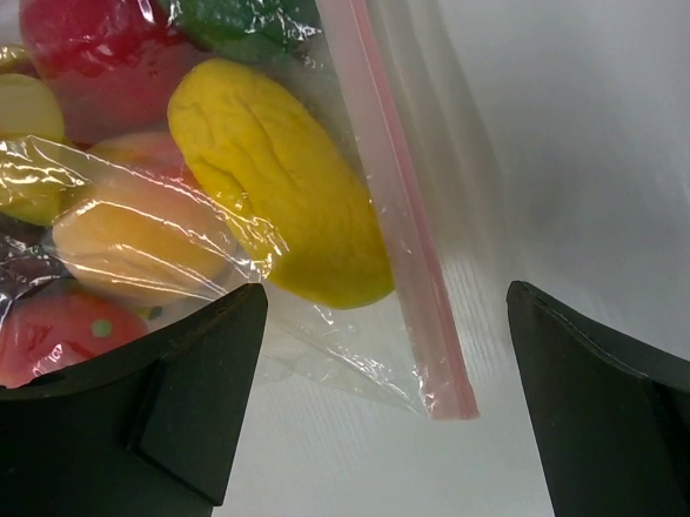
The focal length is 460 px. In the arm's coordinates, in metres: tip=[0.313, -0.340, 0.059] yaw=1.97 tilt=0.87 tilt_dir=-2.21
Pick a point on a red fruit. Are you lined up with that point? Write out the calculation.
Red fruit: pixel (100, 41)
Spot straight below the gripper: (395, 289)
Offset right in the image ≈ -0.108 m
Offset up in the image ≈ 0.088 m
Image right, in the arm's axes = (cos(yaw), sin(yaw)) = (cos(1.97), sin(1.97)) = (-0.389, 0.921)
Image up, in the arm's axes = (-sin(yaw), cos(yaw)) = (-0.921, -0.389)
Move = offset right · image right + offset up · image up = -0.108 · (-0.389, 0.921) + 0.088 · (-0.921, -0.389) = (-0.039, -0.134) m
New position = tip + move = (0.313, -0.340) + (-0.039, -0.134) = (0.274, -0.474) m
Distance to move = √((-0.039)² + (-0.134)²) = 0.140 m
Lined up (within 0.02 m)? 0.140 ≥ 0.02, so no
